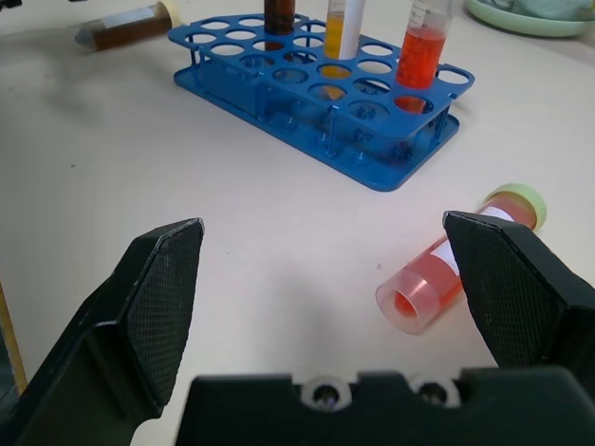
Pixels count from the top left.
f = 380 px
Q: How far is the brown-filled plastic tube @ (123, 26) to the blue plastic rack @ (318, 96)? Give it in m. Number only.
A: 0.254
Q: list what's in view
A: Capped tubes with colored liquids, a blue tube rack, part of a pale green dish, a white tabletop and black gripper fingers.
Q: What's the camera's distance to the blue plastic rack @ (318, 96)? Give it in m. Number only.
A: 0.266
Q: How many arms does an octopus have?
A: Eight arms.
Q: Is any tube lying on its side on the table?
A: Yes, it is.
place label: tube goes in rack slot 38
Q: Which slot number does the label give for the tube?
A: The label says slot 38.
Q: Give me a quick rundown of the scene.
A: A gripper with two black textured fingers is over a white tabletop, with a tube of pinkish-red liquid lying by the right finger. Behind it is a blue rack with a few tubes standing in it, and another tube with brown contents lies at the upper left. Part of a pale green dish shows at the top right.
